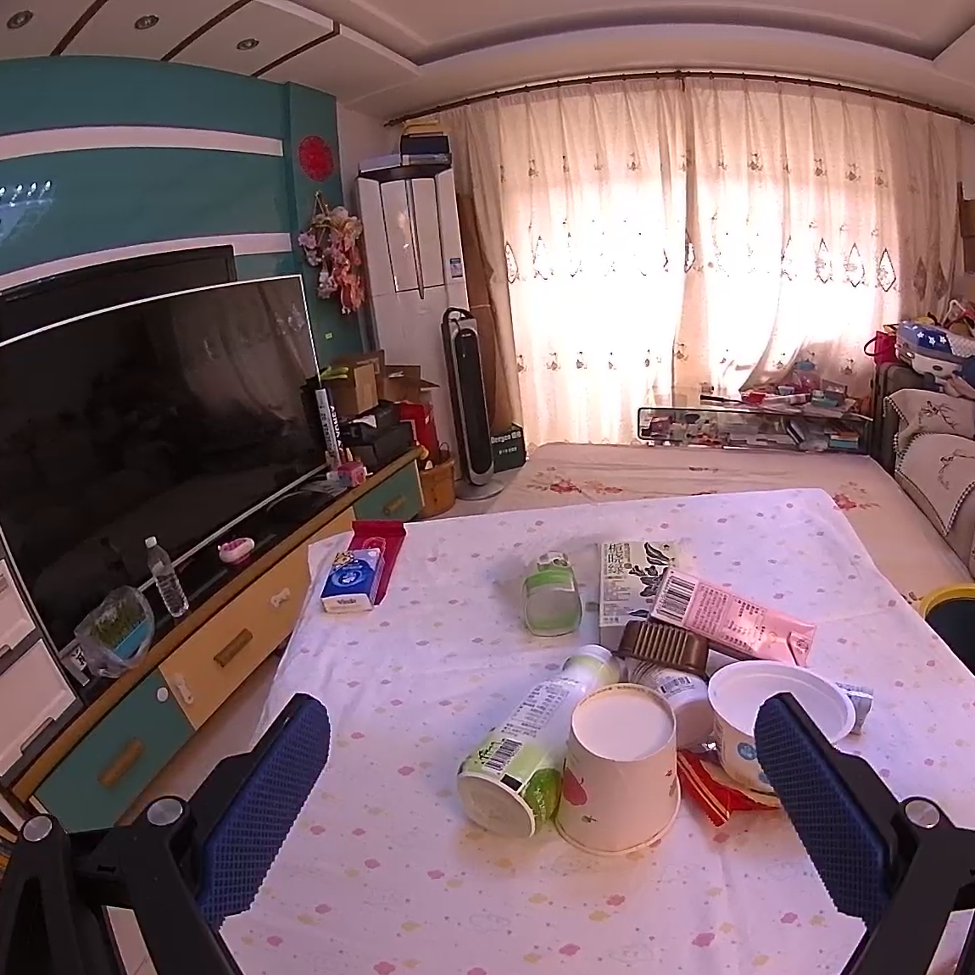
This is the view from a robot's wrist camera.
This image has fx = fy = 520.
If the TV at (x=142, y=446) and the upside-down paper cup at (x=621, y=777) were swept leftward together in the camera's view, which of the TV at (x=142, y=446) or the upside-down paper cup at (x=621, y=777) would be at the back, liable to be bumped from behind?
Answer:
the upside-down paper cup
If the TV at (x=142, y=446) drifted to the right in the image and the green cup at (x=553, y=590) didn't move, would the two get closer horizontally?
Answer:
yes
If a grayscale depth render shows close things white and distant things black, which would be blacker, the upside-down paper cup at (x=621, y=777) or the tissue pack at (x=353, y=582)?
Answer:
the tissue pack
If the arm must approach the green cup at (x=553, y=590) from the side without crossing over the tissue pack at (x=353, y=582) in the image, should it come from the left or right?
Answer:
right
